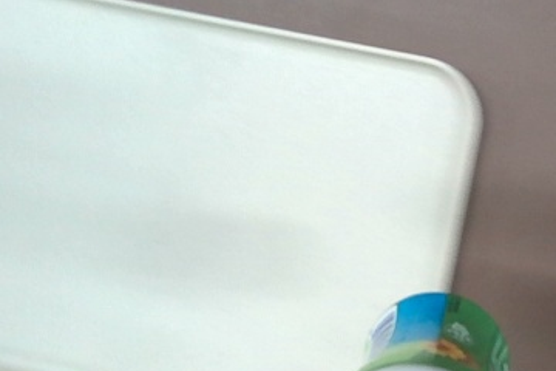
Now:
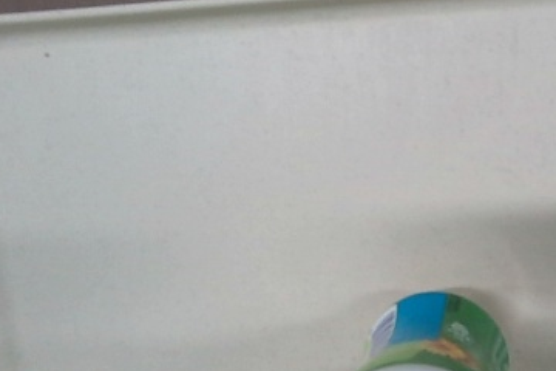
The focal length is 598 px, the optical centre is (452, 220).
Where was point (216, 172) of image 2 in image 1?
[52, 90]
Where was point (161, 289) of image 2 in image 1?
[7, 154]
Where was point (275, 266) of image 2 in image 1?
[80, 157]
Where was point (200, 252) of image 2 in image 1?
[35, 137]
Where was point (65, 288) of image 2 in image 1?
out of view
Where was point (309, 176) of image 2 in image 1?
[108, 107]
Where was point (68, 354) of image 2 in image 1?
out of view
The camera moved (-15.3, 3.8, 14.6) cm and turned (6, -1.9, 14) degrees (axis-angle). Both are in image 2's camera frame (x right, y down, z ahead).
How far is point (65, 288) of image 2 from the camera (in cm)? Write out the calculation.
Same point in image 1: out of view, so can't triangulate
Estimated depth ≈ 24.7 cm
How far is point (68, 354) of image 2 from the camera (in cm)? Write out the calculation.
Same point in image 1: out of view, so can't triangulate
Estimated depth ≈ 25.1 cm
